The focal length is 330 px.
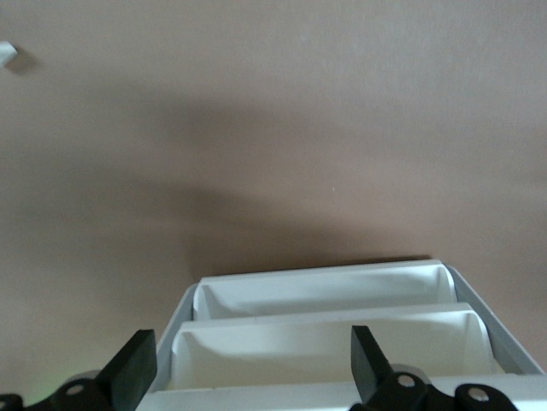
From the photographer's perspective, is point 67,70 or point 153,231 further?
point 153,231

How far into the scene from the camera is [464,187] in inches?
12.35

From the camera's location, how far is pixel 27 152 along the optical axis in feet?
1.045

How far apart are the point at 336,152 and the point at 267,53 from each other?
10.5 centimetres

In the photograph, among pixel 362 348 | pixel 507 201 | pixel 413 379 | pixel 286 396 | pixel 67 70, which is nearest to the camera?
pixel 413 379

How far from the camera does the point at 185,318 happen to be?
0.315m

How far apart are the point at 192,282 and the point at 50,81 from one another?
0.236 metres

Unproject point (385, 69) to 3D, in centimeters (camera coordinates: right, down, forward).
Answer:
(9.2, -11.8, 27.8)

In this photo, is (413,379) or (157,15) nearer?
(413,379)

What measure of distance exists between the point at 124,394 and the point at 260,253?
0.769 feet

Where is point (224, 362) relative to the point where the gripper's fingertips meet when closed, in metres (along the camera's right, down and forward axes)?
(-0.036, 0.073, 0.128)

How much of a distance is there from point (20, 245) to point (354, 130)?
14.66 inches

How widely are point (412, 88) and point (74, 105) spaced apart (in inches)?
11.86

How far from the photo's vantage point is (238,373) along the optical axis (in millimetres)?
292

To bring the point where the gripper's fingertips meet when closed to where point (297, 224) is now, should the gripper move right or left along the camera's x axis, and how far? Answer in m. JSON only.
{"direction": "right", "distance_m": 0.031}

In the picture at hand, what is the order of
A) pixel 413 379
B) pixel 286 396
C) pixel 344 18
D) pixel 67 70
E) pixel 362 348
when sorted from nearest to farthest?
pixel 413 379
pixel 362 348
pixel 286 396
pixel 344 18
pixel 67 70

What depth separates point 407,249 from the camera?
1.119 ft

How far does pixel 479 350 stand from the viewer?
0.256 m

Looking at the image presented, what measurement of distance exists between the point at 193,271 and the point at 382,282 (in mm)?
199

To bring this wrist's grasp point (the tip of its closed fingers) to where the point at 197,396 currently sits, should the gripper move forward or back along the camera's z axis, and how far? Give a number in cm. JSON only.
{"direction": "forward", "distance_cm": 6.1}

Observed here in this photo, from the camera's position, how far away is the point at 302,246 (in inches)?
13.59

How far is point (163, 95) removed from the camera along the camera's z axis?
0.293 metres

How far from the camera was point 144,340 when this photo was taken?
0.453 feet

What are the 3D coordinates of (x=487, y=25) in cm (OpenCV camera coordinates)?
(16.9, -14.7, 26.3)

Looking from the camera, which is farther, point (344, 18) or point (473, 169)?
point (473, 169)

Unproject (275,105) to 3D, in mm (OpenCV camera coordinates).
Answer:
(0, -91, 293)

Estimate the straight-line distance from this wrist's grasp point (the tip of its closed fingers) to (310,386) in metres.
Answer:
0.086
